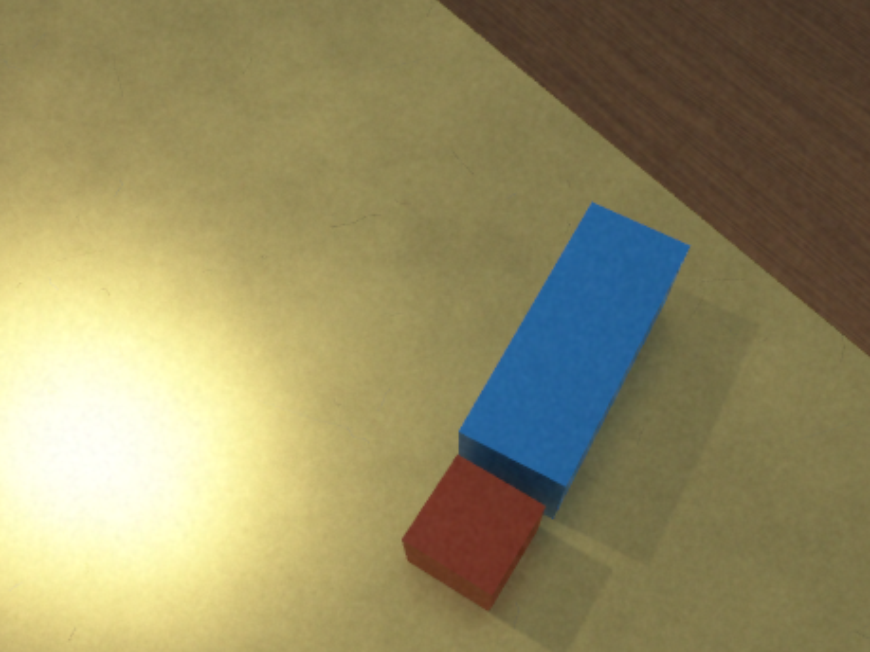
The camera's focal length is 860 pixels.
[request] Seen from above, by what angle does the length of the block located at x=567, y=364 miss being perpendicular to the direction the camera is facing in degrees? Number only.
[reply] 61
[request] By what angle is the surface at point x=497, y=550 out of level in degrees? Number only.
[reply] 0
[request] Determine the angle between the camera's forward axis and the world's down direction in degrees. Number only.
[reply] 27
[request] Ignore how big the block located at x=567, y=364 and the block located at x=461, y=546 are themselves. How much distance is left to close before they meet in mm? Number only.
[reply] 4
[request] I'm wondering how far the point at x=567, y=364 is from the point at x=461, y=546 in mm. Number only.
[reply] 66
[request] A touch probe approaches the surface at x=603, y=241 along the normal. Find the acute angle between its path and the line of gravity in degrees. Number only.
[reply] 0
